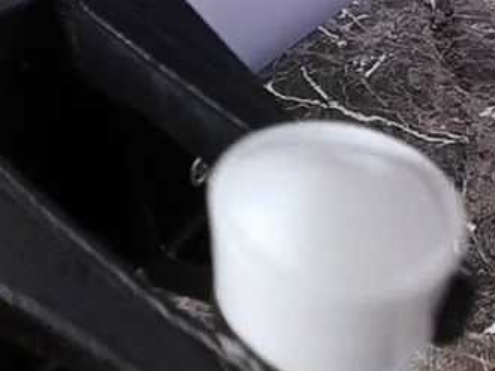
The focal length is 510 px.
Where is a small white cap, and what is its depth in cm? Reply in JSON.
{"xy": [338, 223], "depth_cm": 4.1}
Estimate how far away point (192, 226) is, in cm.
10.6
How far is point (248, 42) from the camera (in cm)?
63.3
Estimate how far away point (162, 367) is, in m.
0.043
